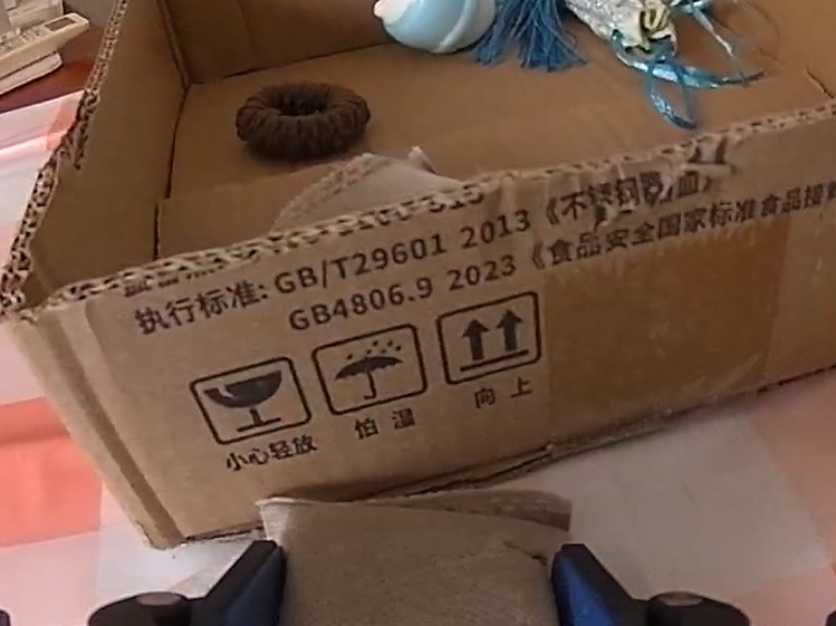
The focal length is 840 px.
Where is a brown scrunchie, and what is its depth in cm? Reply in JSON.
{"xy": [304, 119], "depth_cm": 26.5}
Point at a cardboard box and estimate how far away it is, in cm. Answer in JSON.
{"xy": [544, 329], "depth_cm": 15.6}
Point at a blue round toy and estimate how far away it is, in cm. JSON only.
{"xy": [438, 0], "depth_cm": 30.3}
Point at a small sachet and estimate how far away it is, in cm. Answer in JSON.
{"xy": [616, 11], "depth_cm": 30.1}
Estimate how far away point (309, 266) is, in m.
0.135
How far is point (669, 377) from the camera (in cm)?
17.4
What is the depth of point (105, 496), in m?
0.197
